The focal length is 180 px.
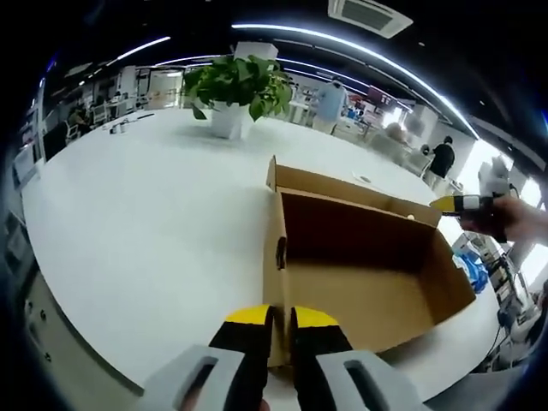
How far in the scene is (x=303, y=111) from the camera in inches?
108.48

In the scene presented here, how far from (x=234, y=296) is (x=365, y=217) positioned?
0.579 ft

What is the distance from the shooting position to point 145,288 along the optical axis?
0.496 ft

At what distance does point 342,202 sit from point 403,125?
3686mm

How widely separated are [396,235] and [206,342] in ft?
0.881

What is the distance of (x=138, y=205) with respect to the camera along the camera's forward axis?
9.24 inches

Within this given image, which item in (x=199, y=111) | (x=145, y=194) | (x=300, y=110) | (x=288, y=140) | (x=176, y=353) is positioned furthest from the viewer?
(x=300, y=110)

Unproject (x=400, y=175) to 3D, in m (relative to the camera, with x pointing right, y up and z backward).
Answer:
(0.629, 0.254, -0.790)

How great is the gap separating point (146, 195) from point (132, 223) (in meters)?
0.071

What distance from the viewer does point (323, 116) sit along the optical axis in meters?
2.328

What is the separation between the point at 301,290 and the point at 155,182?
0.330 m

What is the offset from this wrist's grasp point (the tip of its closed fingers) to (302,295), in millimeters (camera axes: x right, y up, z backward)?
(24, -28, -58)

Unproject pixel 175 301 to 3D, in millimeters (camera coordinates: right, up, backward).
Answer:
(-114, -84, -155)

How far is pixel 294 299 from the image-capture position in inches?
6.98

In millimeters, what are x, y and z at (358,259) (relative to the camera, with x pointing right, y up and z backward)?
(108, -51, -237)

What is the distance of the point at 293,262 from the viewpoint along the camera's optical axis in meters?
0.211

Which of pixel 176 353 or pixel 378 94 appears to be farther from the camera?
pixel 378 94

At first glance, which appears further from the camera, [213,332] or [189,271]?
[189,271]

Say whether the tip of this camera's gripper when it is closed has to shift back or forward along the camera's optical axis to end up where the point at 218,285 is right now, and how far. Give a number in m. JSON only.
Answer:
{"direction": "forward", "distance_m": 0.061}

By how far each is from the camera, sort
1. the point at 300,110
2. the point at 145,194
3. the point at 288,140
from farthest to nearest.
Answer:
1. the point at 300,110
2. the point at 288,140
3. the point at 145,194

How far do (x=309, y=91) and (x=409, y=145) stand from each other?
3501 mm

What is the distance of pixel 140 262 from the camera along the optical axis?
17.1 centimetres

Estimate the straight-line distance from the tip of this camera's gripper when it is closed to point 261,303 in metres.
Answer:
0.068

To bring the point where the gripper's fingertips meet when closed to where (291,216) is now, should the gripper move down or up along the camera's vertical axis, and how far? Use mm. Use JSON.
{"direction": "up", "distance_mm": 57}

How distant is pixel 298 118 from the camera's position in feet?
9.559

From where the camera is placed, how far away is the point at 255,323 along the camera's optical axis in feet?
0.279

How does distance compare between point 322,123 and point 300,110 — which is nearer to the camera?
point 322,123
